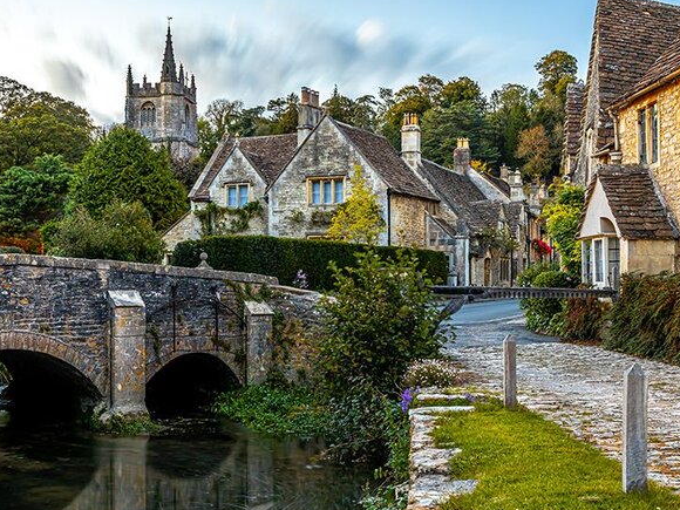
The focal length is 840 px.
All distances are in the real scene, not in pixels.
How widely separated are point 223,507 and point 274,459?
2628 millimetres

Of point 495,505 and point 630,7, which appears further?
point 630,7

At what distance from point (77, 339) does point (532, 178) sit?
59.5m

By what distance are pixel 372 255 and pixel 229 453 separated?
456cm

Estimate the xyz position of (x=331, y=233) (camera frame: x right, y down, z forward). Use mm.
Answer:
(-377, -897, 35504)

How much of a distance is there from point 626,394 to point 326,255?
24.5m

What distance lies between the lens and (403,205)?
37.1 meters

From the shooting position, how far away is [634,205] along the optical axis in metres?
18.4

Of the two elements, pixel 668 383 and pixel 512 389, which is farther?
pixel 668 383

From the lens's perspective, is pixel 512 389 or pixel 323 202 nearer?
pixel 512 389

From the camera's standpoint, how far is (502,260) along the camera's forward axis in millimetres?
48446

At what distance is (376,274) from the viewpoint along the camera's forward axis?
14519 mm

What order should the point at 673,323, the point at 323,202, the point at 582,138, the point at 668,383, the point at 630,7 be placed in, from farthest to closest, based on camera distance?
the point at 323,202, the point at 582,138, the point at 630,7, the point at 673,323, the point at 668,383

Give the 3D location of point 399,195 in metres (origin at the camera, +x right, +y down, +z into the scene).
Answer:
(2.58, -2.60, 36.44)

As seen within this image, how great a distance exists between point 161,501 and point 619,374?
7.33 m

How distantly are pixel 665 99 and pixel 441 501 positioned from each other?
47.8 feet

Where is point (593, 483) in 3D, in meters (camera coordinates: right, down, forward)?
(1.75, 1.58, 5.78)

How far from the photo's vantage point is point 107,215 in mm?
34321

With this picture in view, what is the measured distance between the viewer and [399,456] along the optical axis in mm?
10180

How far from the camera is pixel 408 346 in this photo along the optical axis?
13.8m

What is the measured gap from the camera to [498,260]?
4731 centimetres

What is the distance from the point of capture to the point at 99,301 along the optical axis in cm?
1729

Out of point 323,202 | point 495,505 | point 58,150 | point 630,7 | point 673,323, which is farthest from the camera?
point 58,150
